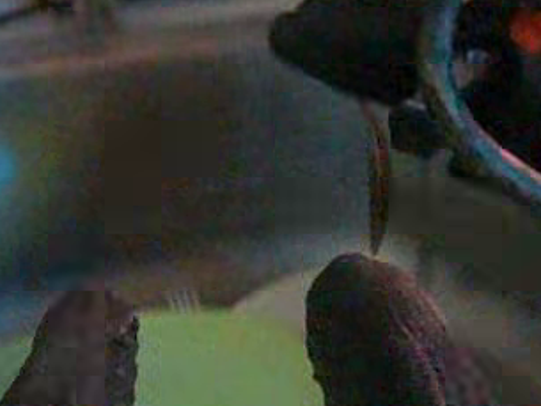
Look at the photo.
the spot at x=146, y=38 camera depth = 18 in
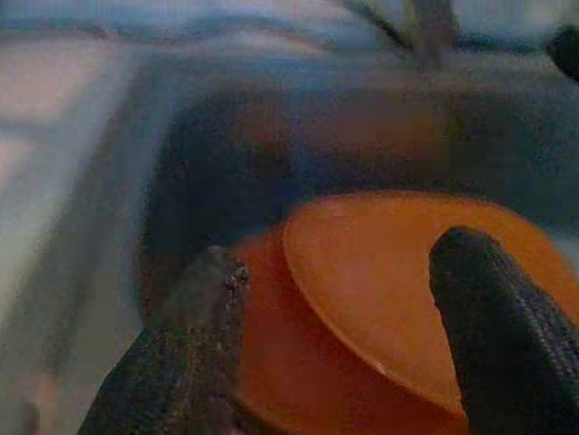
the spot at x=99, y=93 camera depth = 13 in
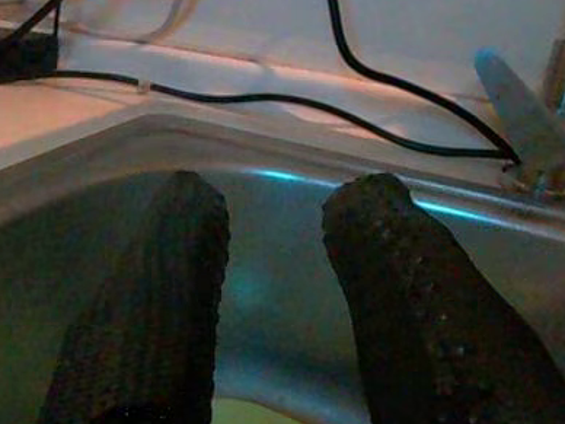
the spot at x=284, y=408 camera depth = 15 in
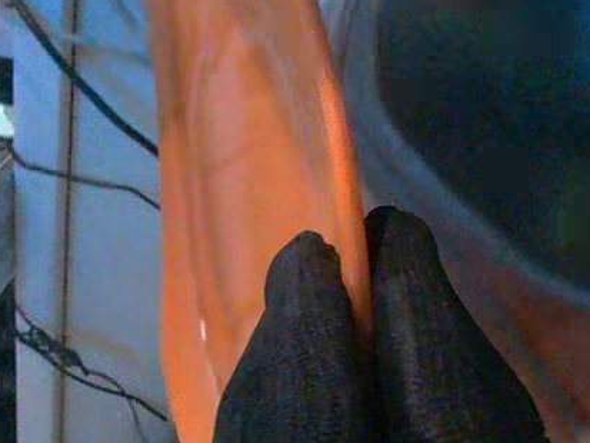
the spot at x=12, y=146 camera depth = 19 in
